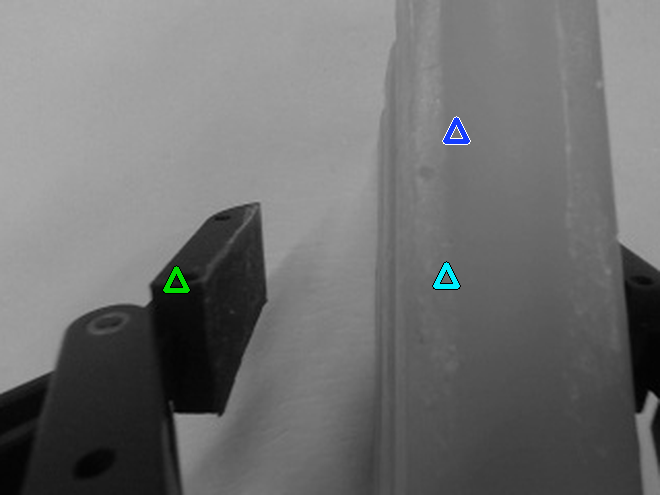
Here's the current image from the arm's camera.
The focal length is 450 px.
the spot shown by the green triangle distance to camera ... 7.7cm
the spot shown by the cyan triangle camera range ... 5.9cm
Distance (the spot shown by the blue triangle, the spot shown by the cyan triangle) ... 2.1cm
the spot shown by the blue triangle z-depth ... 6.3cm
